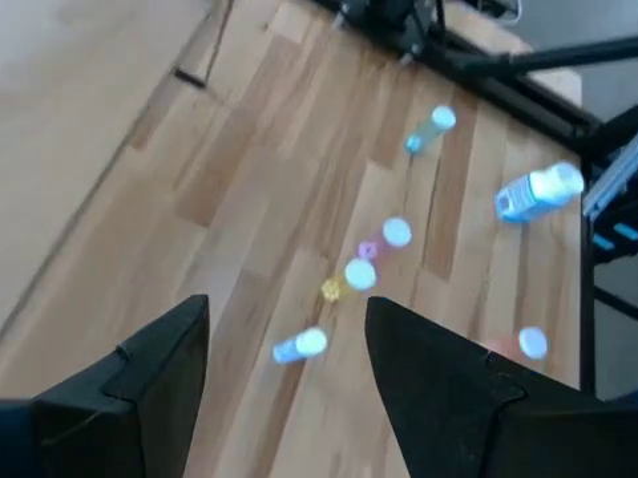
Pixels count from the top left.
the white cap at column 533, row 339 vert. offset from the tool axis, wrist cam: 17 centimeters down
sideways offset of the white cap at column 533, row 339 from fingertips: 25 centimeters right
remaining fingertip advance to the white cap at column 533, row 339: 25 centimeters
